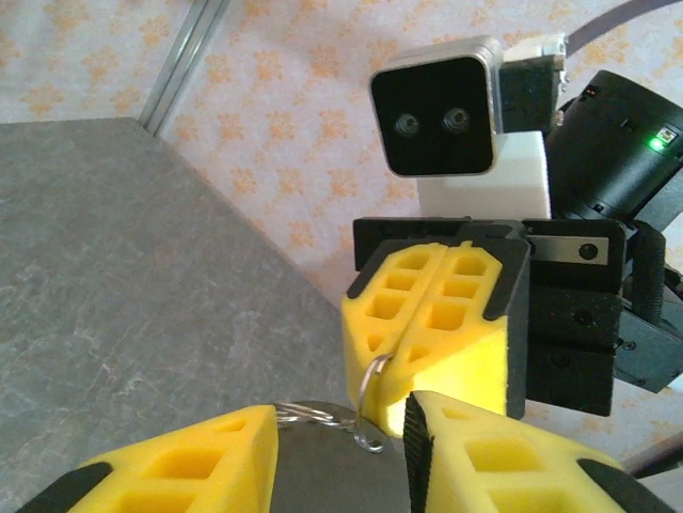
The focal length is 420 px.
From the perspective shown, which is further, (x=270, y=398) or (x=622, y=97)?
(x=270, y=398)

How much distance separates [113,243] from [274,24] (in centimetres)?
40.8

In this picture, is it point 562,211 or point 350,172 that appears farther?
point 350,172

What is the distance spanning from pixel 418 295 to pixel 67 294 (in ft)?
1.425

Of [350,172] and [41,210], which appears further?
[350,172]

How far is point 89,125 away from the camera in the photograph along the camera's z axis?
2.104ft

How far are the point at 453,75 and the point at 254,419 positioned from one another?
0.118m

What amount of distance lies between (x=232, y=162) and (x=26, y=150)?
0.307 metres

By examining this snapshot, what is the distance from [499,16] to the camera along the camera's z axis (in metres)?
0.547

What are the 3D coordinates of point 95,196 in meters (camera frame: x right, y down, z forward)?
(-0.318, -0.081, 0.550)

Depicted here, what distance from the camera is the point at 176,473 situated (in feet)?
0.230

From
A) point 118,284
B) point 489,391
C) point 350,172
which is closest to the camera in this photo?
point 489,391

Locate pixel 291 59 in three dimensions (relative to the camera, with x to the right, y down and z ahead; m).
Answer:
(-0.070, -0.310, 0.655)

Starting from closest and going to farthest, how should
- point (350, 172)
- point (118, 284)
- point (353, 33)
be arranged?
1. point (118, 284)
2. point (353, 33)
3. point (350, 172)

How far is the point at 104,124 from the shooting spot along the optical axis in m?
0.667

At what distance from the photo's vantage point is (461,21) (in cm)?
56.3

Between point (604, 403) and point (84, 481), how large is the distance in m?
0.154

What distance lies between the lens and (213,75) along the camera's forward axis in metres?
0.707

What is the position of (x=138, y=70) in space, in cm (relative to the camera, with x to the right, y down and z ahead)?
(-31.4, -29.7, 66.0)

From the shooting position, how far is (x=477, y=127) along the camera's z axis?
0.141 m

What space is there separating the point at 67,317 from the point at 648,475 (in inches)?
33.33

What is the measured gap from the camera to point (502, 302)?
0.368ft

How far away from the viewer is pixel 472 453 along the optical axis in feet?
0.223
